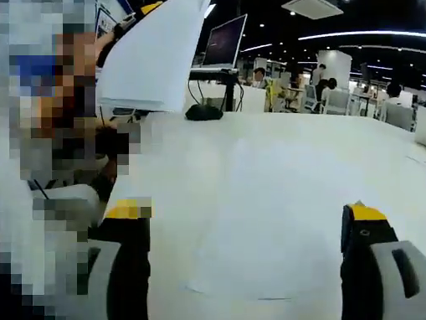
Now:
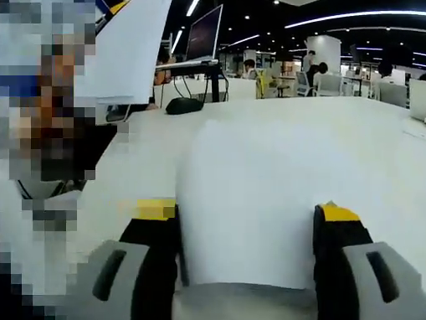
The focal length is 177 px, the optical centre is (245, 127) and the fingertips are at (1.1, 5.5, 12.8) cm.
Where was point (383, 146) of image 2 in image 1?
[391, 171]
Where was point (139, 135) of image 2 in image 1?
[162, 138]
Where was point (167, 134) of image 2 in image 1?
[192, 142]
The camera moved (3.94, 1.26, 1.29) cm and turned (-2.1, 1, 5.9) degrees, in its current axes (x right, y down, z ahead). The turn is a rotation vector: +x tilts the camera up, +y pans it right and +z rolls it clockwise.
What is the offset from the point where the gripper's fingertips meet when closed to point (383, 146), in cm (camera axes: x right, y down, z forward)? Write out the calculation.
Match in image 1: (391, 171)
Lens distortion: too large to triangulate
Estimated depth ≈ 23.0 cm
Right of the camera ≈ 23.4 cm
Down from the camera ≈ 3.1 cm
Offset = (right, down, depth) - fingertips = (23.4, 3.1, 23.0) - (1.1, 5.5, 12.8) = (22.3, -2.4, 10.2) cm
Would the fingertips close on that exact spot? no
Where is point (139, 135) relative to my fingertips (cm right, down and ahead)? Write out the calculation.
Match in image 1: (162, 138)
Lens distortion: too large to triangulate
Estimated depth ≈ 28.6 cm
Right of the camera ≈ -19.8 cm
Down from the camera ≈ 1.4 cm
Offset = (right, down, depth) - fingertips = (-19.8, 1.4, 28.6) - (1.1, 5.5, 12.8) = (-20.9, -4.1, 15.8) cm
Would the fingertips close on that exact spot? no
